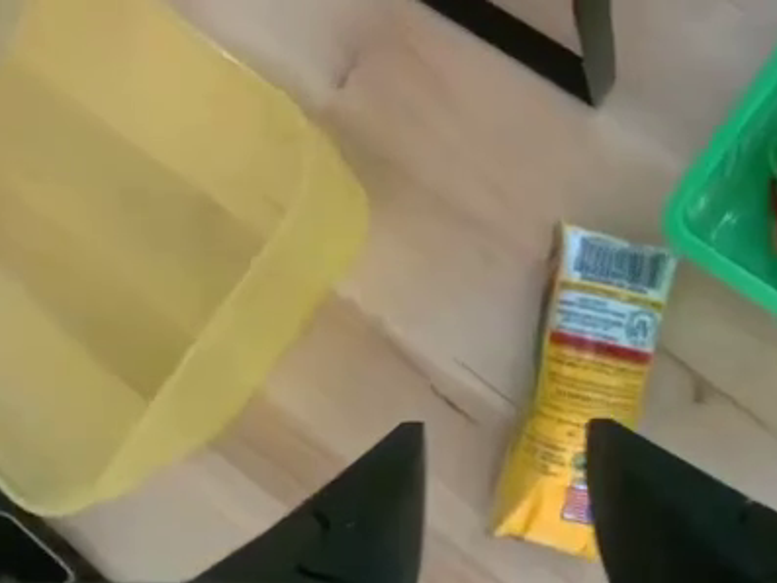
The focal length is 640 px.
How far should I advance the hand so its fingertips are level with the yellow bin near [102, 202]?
Around 14.5 cm to go.
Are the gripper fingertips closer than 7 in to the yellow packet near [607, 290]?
yes
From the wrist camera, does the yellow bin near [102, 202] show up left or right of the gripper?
Left, that's it.
